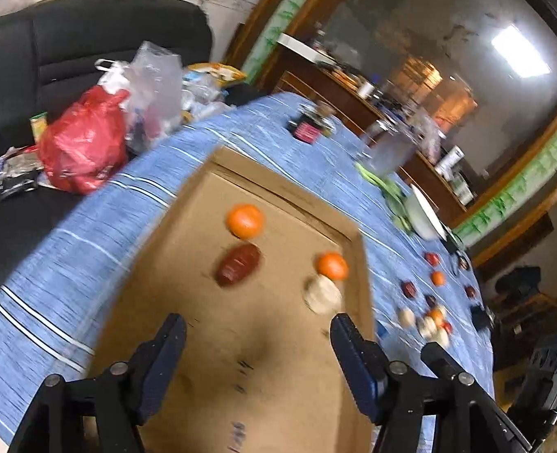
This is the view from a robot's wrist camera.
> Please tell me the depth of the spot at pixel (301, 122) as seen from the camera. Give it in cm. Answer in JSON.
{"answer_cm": 45.9}
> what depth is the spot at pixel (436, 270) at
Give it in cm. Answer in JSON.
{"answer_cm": 49.8}
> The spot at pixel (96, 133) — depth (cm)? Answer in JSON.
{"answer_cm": 43.7}
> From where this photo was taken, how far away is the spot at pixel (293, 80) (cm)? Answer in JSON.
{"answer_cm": 110.6}
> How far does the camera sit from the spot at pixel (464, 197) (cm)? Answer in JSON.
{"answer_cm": 92.7}
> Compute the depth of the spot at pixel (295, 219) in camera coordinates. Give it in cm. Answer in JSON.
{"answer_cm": 30.7}
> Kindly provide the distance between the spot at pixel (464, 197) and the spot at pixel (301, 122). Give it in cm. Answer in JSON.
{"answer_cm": 94.1}
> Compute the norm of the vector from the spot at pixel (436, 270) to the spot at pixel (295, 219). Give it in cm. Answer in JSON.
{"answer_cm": 41.1}
